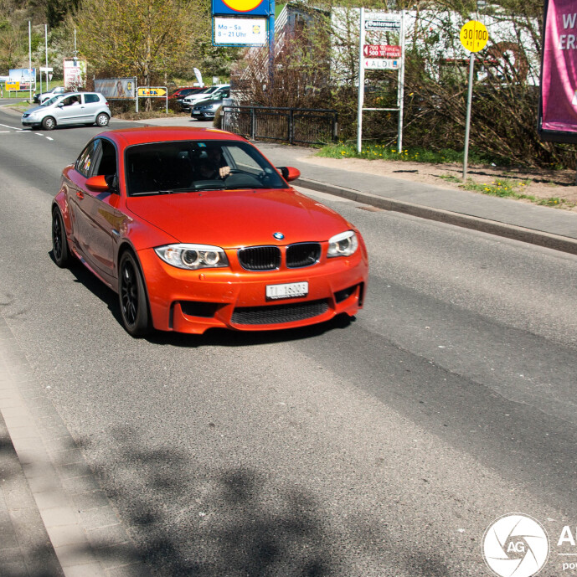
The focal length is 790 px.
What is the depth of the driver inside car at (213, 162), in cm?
706.2
